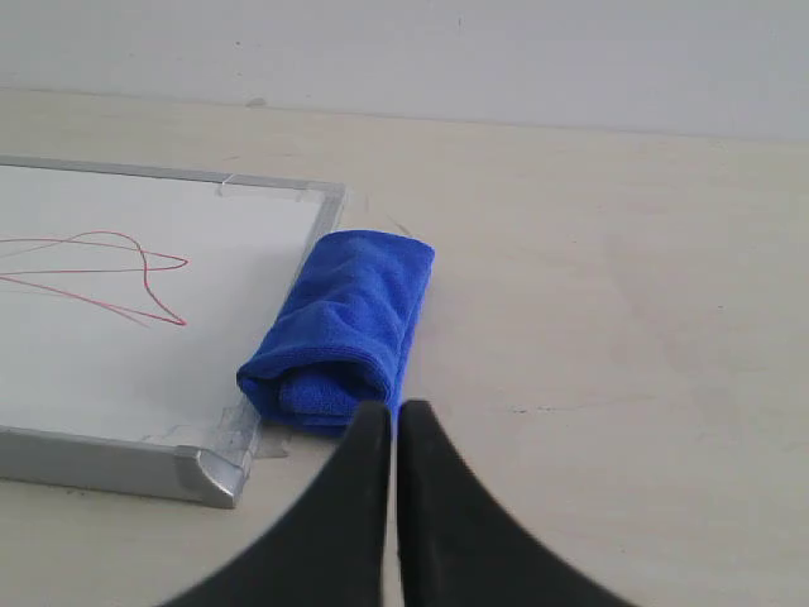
### Suppose the robot wants the whiteboard at 113,367 to leave its view as fast as possible. Should it rotate the camera right or left?
right

### To push the whiteboard at 113,367 off the nearer of the photo's left and right edges, which side of it do I poke, right or left?
right

